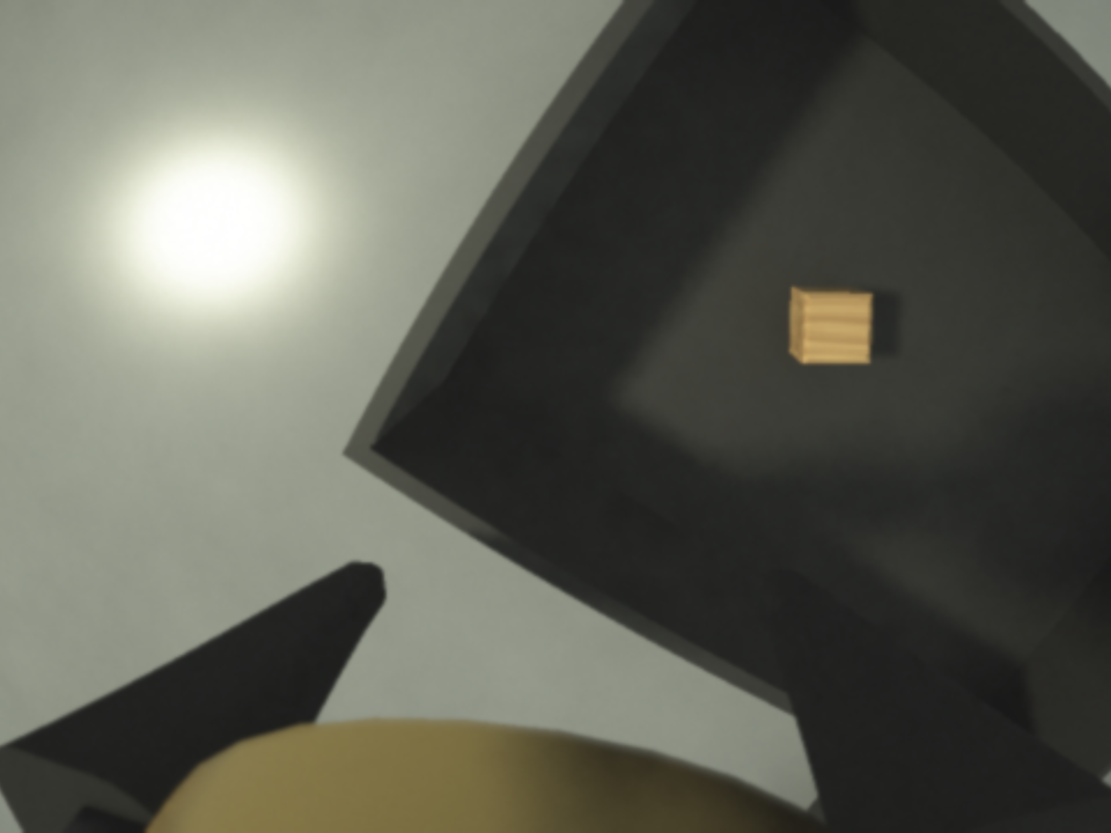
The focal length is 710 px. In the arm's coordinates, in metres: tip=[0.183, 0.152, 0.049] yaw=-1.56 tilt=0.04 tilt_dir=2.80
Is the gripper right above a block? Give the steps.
Block: at (832, 325)
Where the gripper would land: (591, 451)
Error right in the image ~ 0.065 m
Error up in the image ~ 0.042 m
Image right, in the arm's axes = (cos(yaw), sin(yaw)) = (cos(-1.56), sin(-1.56)) = (0.011, -1.000)
Image up, in the arm's axes = (-sin(yaw), cos(yaw)) = (1.000, 0.011)
Move = error right * image right + error up * image up = 0.065 * (0.011, -1.000) + 0.042 * (1.000, 0.011) = (0.043, -0.065) m
Goal = tip + move = (0.183, 0.152) + (0.043, -0.065) = (0.226, 0.087) m
Length of the move = sqrt(0.043**2 + (-0.065)**2) = 0.078 m
Lined up (within 0.02 m)? 0.078 >= 0.02, so no
